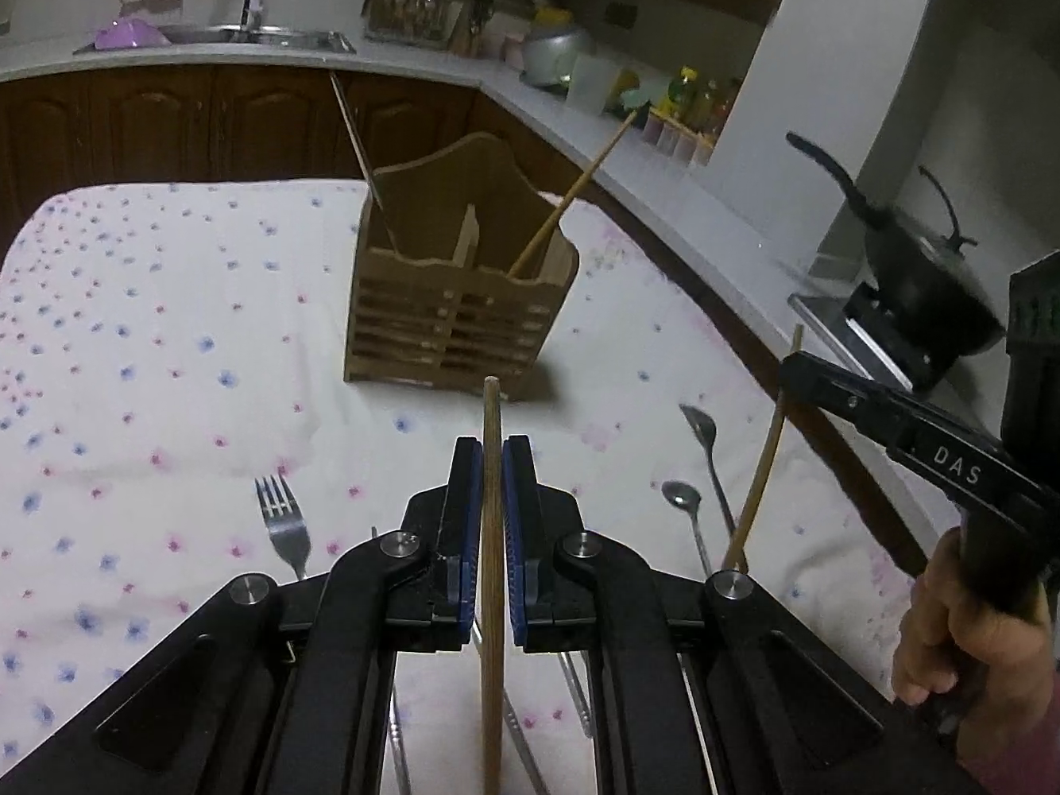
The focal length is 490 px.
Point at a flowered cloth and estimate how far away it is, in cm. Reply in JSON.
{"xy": [159, 354], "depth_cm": 31.3}
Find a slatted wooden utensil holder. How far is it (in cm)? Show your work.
Pixel: (437, 312)
Opposite edges: (454, 388), (478, 132)
Size in the image = sqrt((478 - 454)^2 + (388 - 132)^2) = 257 px
Real size ≈ 18.9 cm
Depth = focal length * real size / size in the image = 490 * 18.9 / 257 = 36.0 cm
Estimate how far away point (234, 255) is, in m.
0.428
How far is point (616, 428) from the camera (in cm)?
40.1
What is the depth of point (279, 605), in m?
0.061
